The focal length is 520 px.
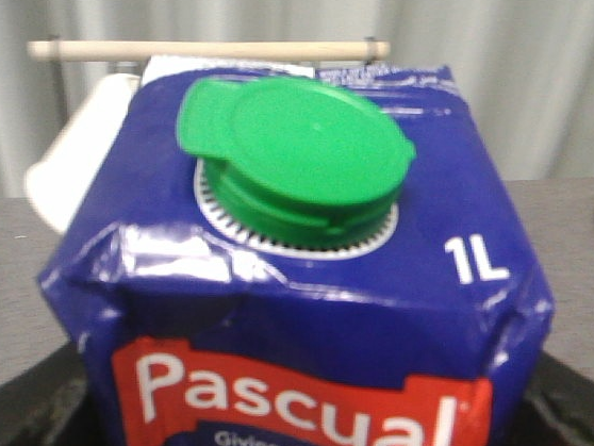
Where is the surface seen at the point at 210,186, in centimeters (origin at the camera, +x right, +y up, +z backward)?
(-1.2, 0.5, -6.9)

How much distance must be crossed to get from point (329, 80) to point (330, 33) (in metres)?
0.449

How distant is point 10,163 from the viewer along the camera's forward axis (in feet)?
1.662

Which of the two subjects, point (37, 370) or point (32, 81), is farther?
point (32, 81)

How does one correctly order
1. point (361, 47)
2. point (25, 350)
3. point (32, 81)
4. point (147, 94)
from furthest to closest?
point (32, 81) → point (361, 47) → point (25, 350) → point (147, 94)

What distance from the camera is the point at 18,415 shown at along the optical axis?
6.7 cm

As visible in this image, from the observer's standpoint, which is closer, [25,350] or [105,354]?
[105,354]

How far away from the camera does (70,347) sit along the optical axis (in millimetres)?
83

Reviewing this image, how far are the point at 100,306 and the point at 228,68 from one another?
0.055 meters

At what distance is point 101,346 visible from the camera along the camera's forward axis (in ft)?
0.215

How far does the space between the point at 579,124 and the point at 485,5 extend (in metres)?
0.202

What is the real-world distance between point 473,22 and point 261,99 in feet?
1.778

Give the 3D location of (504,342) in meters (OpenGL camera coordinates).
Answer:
(0.025, -0.014, -0.064)

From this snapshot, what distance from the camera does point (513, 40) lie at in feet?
1.841

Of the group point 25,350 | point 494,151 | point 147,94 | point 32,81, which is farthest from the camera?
point 494,151

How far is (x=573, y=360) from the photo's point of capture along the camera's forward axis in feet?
1.232

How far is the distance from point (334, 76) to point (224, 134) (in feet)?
0.135

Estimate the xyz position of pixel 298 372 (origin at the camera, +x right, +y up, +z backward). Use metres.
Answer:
(0.000, -0.019, -0.066)

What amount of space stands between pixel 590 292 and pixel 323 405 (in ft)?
1.476

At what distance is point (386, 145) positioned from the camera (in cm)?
6.8

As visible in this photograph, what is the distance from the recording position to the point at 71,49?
0.340 m

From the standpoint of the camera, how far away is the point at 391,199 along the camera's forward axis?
0.064 metres

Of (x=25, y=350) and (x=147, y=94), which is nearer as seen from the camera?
(x=147, y=94)
